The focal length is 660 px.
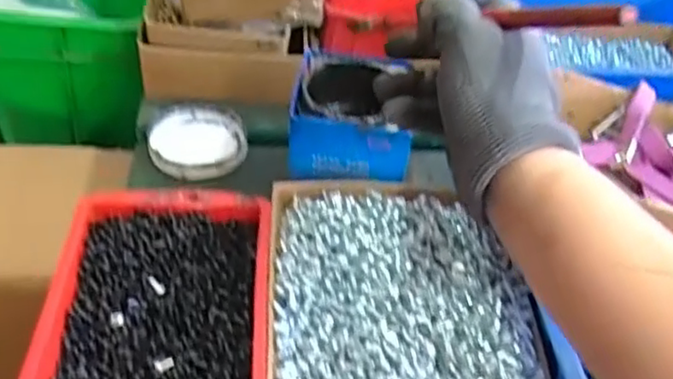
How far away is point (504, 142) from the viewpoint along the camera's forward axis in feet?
0.917

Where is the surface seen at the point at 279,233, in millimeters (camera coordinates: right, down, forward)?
(-40, 31, 458)

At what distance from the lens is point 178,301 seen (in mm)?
424

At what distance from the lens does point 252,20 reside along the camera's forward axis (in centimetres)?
61.2

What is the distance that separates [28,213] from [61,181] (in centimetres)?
4.7

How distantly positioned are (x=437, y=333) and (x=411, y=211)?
109 millimetres

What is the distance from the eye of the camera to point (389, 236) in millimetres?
470

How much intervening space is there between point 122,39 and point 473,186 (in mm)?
533

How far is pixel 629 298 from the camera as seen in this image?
0.249 meters

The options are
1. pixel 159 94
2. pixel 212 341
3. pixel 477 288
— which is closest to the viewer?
pixel 212 341

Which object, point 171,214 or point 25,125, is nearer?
point 171,214

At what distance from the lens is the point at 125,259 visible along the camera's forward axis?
17.04 inches

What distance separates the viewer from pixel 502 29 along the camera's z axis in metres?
0.300

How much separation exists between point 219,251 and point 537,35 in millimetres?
247

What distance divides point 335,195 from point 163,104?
242mm

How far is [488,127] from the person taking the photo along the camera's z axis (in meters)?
0.284

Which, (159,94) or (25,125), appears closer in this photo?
(159,94)

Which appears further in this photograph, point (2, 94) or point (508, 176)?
point (2, 94)

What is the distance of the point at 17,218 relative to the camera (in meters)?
0.684

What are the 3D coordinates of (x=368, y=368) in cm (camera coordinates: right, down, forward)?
(1.9, 10.5, 38.3)

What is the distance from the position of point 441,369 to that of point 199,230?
18.8 cm

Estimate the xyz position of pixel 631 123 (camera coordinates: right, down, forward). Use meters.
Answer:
(0.227, -0.051, 0.505)

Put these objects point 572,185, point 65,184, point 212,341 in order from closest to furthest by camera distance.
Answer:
point 572,185
point 212,341
point 65,184
